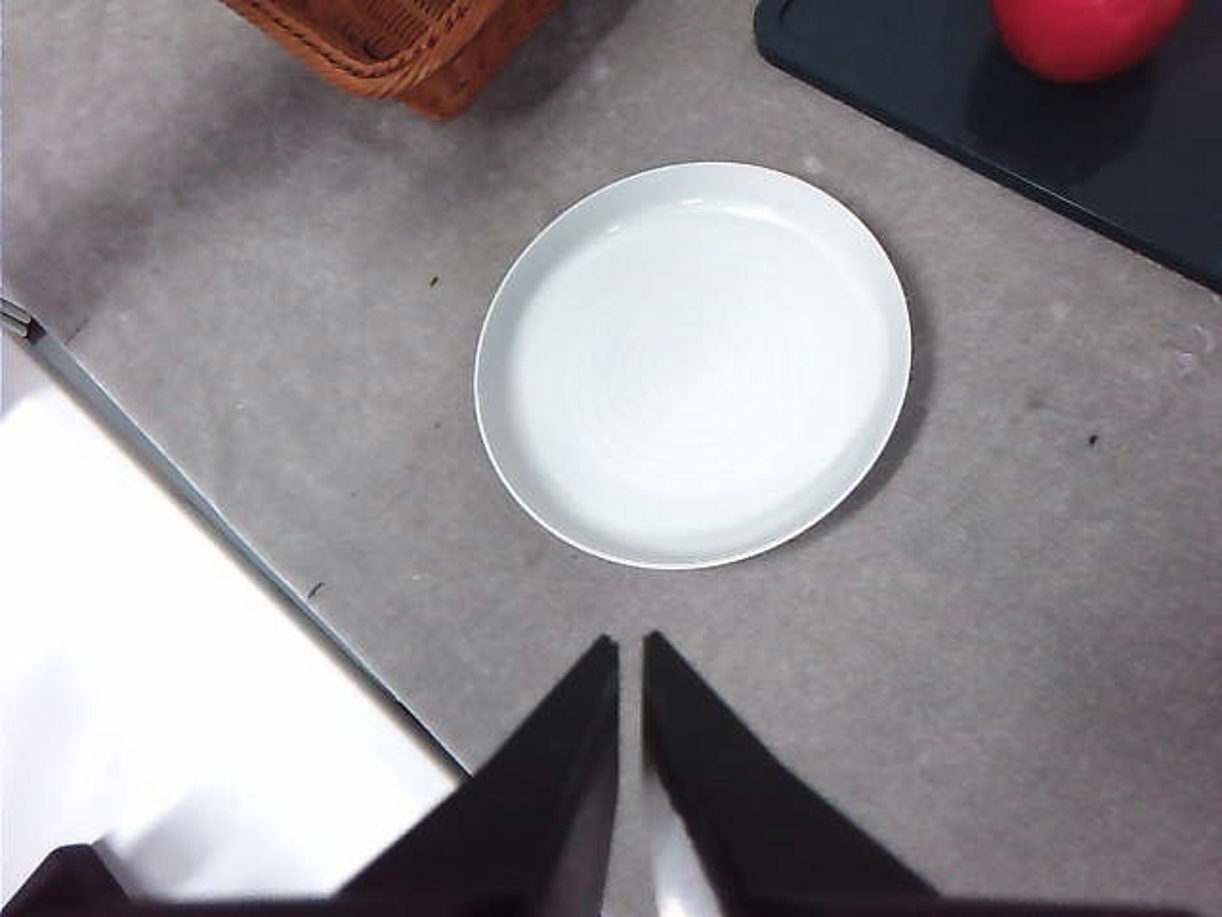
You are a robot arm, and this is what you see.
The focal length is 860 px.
| the plate_width | 7.3 in |
| nearest to cam (the tray|the tomato) | The tomato |
